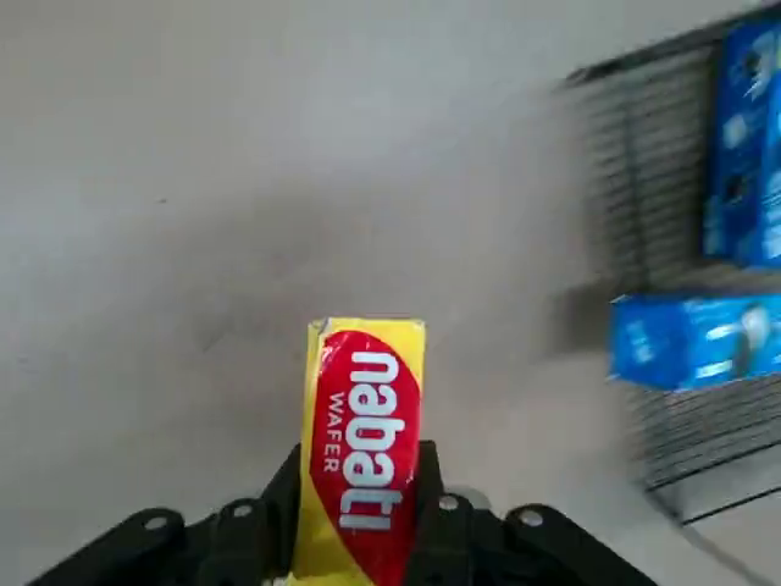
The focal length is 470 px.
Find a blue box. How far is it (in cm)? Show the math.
Pixel: (674, 342)
Edge pixels: (696, 298), (696, 387)
Apparent size = 387 - 298 = 89 px
Real size ≈ 5.7 cm
Distance = focal length × real size / apparent size = 470 × 5.7 / 89 = 30.1 cm
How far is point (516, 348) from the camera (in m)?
0.42
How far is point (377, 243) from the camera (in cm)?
37.9
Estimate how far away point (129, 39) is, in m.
0.32
